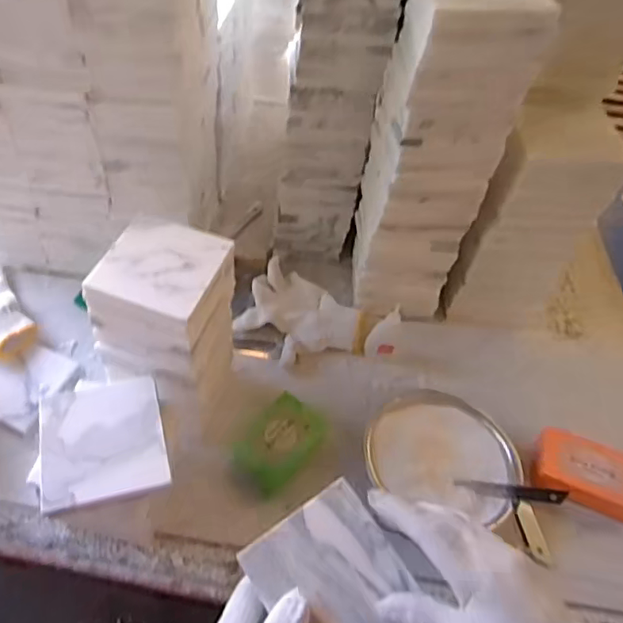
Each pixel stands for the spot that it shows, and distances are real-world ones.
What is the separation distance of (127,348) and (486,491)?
0.378 meters

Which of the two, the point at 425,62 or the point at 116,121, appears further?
the point at 116,121

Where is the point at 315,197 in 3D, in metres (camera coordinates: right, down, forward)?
(0.004, -0.157, 0.755)

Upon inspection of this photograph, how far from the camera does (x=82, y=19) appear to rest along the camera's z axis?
1.572 feet

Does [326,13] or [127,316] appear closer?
[127,316]

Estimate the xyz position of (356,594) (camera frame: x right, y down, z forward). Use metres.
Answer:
(0.029, 0.201, 0.428)

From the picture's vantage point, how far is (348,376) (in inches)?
27.40

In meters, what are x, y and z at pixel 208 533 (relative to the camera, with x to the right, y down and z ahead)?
(-0.104, 0.219, 0.564)

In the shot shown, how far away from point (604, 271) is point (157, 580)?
2.505 ft

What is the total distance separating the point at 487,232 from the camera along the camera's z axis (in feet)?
2.155

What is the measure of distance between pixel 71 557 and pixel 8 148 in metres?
0.448

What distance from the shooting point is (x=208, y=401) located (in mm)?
562

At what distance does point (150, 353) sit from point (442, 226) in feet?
1.126

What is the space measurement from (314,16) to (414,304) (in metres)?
0.367

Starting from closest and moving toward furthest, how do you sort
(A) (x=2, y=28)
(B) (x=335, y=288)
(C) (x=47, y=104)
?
(A) (x=2, y=28), (C) (x=47, y=104), (B) (x=335, y=288)

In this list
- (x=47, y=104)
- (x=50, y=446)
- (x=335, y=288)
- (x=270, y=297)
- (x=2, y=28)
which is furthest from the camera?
(x=335, y=288)

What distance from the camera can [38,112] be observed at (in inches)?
22.01

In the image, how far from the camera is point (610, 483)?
0.618m

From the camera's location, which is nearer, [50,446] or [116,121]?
[50,446]

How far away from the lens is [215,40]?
0.675m

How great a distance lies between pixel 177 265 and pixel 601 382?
0.555 meters

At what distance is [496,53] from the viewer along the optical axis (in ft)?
1.554

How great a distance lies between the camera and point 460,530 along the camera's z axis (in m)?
0.421
